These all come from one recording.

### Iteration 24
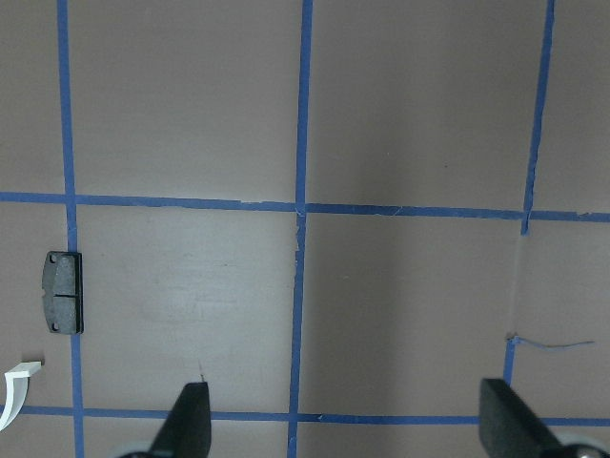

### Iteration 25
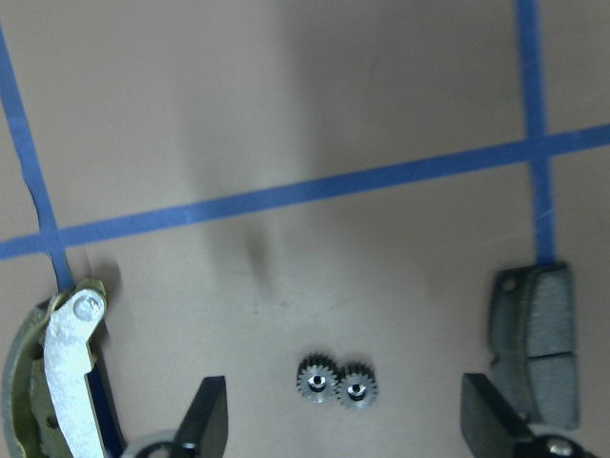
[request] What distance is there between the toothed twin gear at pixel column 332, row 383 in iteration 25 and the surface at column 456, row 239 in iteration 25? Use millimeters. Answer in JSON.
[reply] {"result_mm": 95}
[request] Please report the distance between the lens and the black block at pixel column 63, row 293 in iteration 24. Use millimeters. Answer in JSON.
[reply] {"result_mm": 470}
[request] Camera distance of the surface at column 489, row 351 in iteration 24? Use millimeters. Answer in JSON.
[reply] {"result_mm": 497}
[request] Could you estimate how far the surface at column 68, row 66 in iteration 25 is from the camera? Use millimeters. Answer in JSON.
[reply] {"result_mm": 206}
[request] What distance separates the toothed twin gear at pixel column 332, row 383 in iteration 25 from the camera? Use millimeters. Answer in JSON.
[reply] {"result_mm": 224}
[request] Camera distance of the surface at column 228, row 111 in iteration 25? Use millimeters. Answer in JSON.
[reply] {"result_mm": 207}
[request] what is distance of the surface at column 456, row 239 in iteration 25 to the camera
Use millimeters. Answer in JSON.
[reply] {"result_mm": 213}
